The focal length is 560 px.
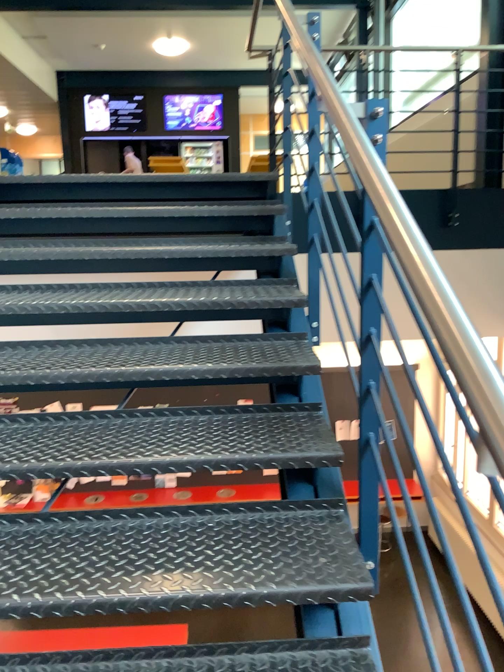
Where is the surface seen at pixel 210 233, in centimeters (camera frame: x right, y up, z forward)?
(-18, 42, 250)

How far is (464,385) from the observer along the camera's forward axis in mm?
561

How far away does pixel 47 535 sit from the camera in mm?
1347

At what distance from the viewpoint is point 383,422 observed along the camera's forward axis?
1410mm

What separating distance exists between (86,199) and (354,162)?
6.97 feet

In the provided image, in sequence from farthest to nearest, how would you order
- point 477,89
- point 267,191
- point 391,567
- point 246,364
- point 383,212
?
point 477,89 > point 267,191 > point 246,364 > point 391,567 > point 383,212

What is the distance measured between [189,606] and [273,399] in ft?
2.48

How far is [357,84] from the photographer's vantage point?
374 centimetres

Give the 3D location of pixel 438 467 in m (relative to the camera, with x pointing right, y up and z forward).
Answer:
(0.32, -0.23, 0.94)

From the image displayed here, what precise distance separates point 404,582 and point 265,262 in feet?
4.45

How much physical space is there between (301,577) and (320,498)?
0.36 m

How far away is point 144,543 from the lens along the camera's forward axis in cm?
132

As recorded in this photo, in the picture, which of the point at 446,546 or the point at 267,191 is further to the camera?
the point at 267,191

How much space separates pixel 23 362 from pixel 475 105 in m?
3.89

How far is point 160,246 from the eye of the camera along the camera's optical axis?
7.46 ft

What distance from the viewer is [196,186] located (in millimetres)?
2766

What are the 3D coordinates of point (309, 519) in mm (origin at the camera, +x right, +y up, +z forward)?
(148, -481, 1412)

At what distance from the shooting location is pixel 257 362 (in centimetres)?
173

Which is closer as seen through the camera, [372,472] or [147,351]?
[372,472]

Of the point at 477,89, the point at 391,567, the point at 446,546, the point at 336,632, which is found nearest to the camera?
the point at 446,546

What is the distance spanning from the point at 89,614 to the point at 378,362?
863mm

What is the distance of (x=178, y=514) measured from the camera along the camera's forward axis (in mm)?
1435
